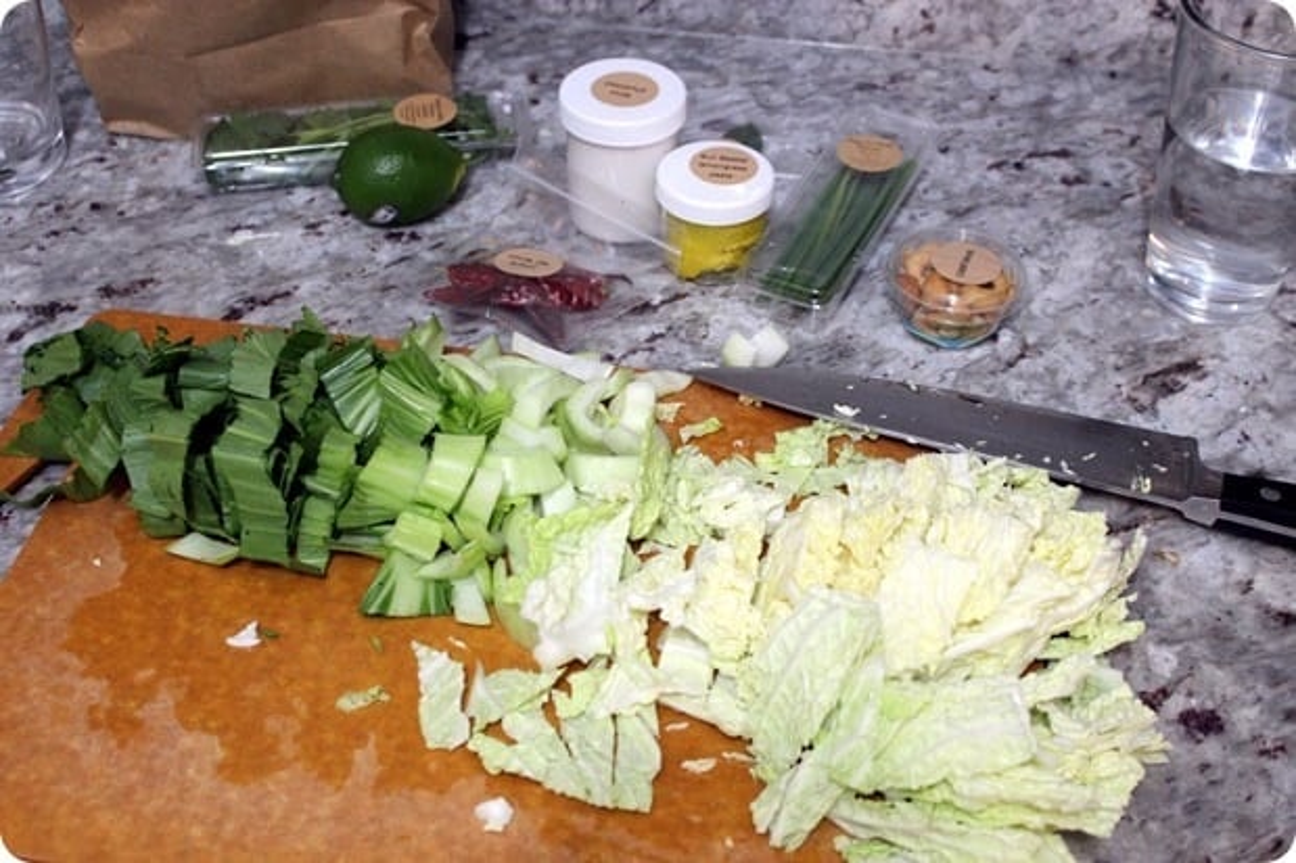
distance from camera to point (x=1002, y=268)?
approximately 98.8 centimetres
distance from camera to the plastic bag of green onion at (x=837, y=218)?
approximately 103.4 centimetres
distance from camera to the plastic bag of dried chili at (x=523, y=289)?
approximately 99.4 centimetres
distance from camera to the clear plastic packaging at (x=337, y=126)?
approximately 107.9 centimetres
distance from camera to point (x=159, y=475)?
approximately 87.1 centimetres
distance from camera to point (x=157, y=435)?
approximately 87.2 centimetres
